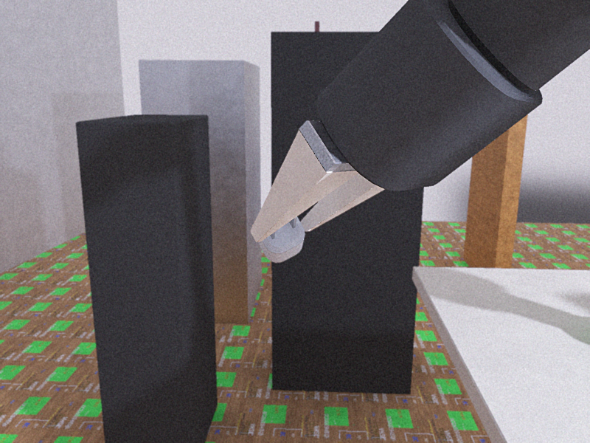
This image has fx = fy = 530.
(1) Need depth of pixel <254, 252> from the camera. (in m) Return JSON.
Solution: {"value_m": 2.93}
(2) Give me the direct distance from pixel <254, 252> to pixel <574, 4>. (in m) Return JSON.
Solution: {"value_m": 2.79}
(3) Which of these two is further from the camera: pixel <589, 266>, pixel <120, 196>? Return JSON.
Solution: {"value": "pixel <589, 266>"}
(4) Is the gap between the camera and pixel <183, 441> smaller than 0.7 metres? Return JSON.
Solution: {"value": false}
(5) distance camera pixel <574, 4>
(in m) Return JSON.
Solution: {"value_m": 0.17}
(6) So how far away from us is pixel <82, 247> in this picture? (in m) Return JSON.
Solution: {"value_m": 4.01}
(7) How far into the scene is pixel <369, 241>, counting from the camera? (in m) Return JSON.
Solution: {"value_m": 1.94}
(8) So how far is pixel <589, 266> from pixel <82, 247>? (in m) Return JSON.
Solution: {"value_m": 3.68}
